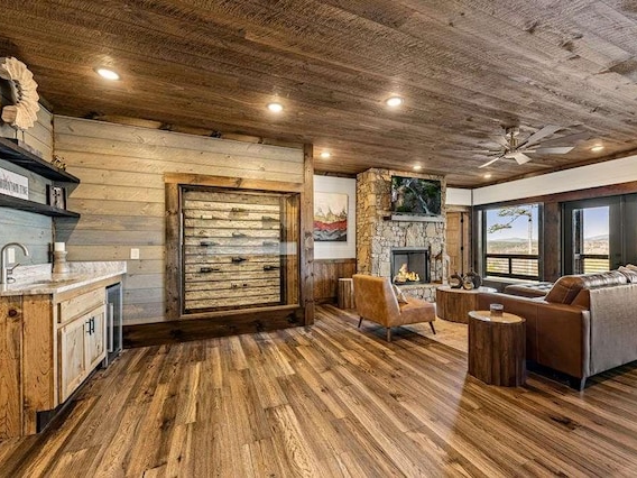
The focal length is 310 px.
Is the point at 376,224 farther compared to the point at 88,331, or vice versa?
the point at 376,224

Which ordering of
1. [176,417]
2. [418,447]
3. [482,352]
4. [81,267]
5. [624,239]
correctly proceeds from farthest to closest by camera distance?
[624,239]
[81,267]
[482,352]
[176,417]
[418,447]

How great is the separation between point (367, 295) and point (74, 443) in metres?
3.20

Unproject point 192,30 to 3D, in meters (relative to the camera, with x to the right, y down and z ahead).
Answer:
(-0.89, -1.47, 2.20)

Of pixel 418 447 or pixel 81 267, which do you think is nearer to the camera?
pixel 418 447

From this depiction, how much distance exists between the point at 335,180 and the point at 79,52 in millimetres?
4773

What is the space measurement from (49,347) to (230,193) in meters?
2.74

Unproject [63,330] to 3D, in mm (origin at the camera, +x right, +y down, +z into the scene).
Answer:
(-1780, 639, 2208)

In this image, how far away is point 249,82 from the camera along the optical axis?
2930 mm

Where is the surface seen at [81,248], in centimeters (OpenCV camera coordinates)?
(-273, 11, 363)

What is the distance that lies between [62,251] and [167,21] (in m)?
2.41

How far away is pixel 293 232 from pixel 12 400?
3321 mm

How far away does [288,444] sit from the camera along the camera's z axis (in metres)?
1.93

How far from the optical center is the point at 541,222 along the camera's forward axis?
659 centimetres

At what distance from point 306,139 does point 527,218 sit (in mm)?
5742

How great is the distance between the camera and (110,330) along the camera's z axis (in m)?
3.26

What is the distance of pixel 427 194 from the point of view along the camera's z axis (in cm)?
668

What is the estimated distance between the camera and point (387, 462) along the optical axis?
1.73 metres

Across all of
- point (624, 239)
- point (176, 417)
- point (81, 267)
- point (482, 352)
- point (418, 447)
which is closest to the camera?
point (418, 447)

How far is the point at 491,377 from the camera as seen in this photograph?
2.64 metres

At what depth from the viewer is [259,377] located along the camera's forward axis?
9.53 feet

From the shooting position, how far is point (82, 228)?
143 inches

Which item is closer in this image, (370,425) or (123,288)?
(370,425)
